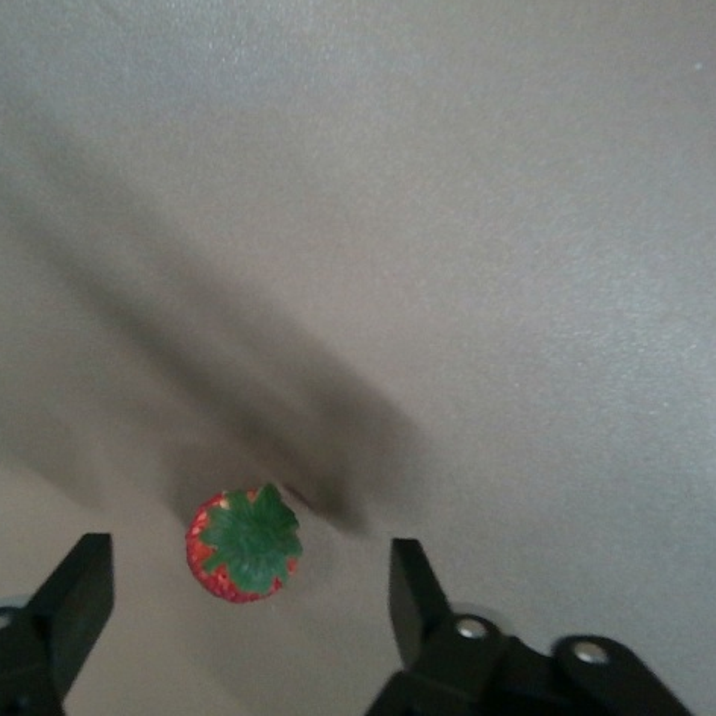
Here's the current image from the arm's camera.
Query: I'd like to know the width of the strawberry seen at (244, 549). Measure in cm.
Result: 3.1
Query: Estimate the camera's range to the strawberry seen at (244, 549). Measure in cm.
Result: 16.0
